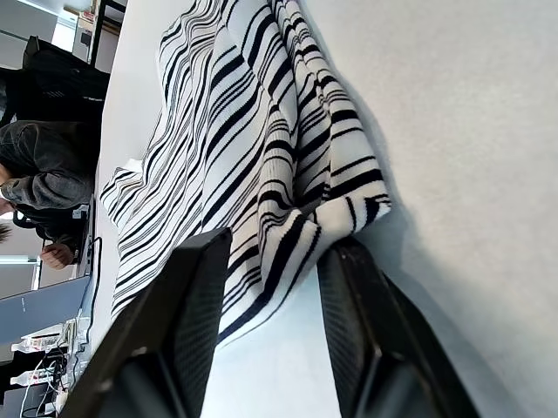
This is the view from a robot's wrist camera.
Which is farther away in this picture, the point at (180, 302) or the T-shirt at (254, 147)?

the T-shirt at (254, 147)

Which has the lower depth value, the point at (289, 129) or the point at (418, 102)?

the point at (418, 102)

I need to know: is the point at (265, 20) nearer the camera than the point at (439, 118) is? Return a boolean.

false

How far away from the viewer does the point at (480, 353) sit?

65 millimetres

Length of the straight line joining the T-shirt at (254, 147) and the point at (480, 353)?

120 millimetres

Tell me how far into the scene the point at (499, 265) sits, measured from the camera.

65 millimetres

Length of the straight line joining the point at (289, 129) and the point at (180, 302)?

82 millimetres

